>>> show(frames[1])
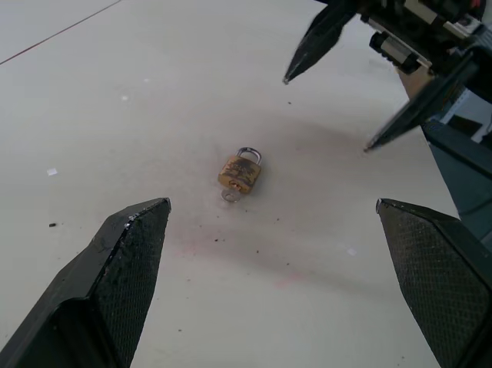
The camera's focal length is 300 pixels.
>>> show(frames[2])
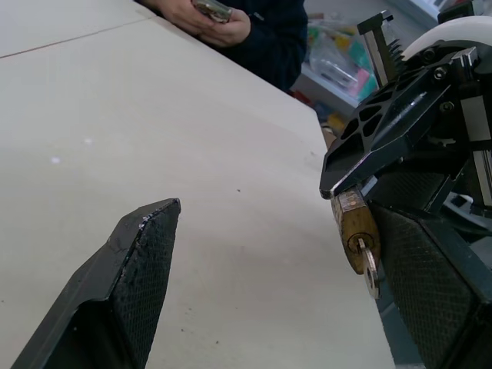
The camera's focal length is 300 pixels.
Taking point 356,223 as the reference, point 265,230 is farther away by 17.3 centimeters.
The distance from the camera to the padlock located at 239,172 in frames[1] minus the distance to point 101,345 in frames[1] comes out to 14.0 centimeters.
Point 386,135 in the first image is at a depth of 17.2 centimeters.
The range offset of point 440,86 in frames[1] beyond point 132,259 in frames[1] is 8.8 centimeters.
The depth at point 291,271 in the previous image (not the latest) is 16.2 centimeters.
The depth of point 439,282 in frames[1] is 7.0 centimeters.
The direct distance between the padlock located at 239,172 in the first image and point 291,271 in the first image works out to 7.3 centimeters.
